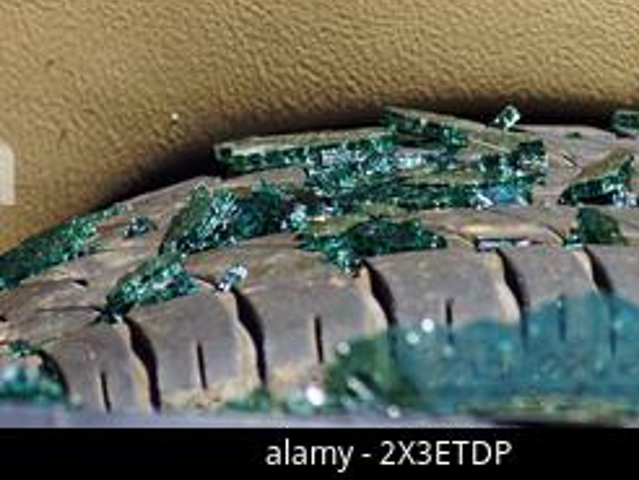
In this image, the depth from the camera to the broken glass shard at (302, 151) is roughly 122 cm.
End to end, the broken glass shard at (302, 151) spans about 6 cm.
